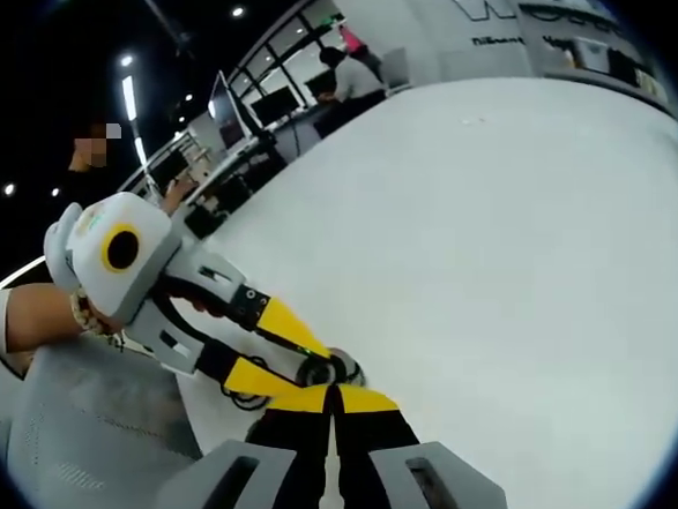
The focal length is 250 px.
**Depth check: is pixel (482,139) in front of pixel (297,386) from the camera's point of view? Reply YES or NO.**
NO

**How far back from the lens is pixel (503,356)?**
about 10.6 cm

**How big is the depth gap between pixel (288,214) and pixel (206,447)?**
about 24.6 cm

